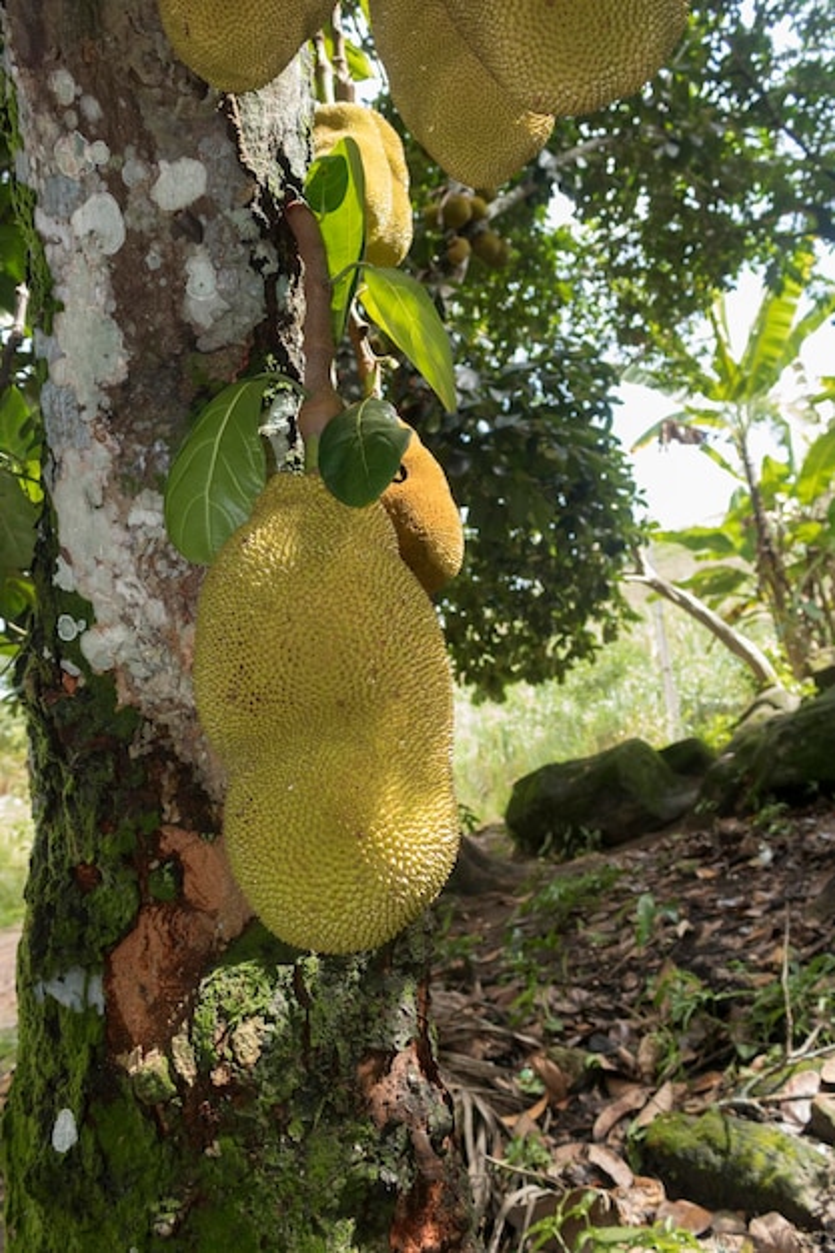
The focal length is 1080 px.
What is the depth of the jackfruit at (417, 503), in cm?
100.5
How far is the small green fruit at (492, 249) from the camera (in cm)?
319.7
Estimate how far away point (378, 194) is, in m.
1.209
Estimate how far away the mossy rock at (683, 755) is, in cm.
473.4
